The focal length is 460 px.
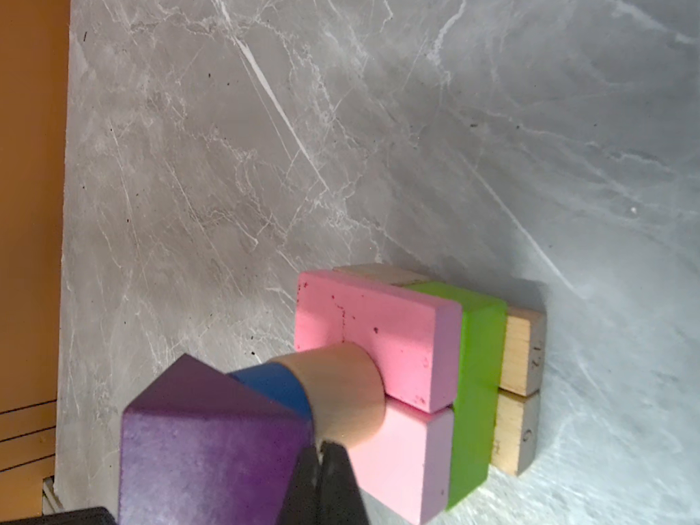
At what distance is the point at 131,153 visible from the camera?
421mm

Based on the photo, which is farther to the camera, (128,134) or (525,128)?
(128,134)

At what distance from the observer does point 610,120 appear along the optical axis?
0.153 m

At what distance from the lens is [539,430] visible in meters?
0.178

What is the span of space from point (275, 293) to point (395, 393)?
0.148m

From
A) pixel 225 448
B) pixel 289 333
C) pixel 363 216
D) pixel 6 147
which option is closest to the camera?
pixel 225 448

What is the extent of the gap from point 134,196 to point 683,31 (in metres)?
0.417

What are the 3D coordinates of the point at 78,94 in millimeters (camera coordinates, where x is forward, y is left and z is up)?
(528, 335, 194)

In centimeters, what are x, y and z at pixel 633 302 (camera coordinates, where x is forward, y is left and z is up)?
(15.4, -8.9, -1.1)

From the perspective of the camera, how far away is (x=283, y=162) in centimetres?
26.8

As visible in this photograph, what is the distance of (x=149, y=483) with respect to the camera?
0.336ft

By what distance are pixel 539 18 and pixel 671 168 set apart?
0.067m

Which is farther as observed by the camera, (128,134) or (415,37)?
(128,134)

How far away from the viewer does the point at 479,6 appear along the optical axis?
180mm

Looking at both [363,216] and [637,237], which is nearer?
[637,237]

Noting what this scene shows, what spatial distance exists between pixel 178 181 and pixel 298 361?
26.9 centimetres

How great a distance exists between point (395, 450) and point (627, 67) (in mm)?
135

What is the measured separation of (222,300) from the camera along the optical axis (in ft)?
1.045

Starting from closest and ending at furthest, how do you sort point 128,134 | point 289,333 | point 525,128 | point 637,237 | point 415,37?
point 637,237 → point 525,128 → point 415,37 → point 289,333 → point 128,134

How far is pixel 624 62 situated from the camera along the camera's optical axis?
0.489 feet

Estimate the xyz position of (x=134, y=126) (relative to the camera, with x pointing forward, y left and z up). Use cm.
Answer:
(41.7, 20.8, 12.2)

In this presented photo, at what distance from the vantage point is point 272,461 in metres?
0.104

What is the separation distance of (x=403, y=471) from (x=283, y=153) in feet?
0.587
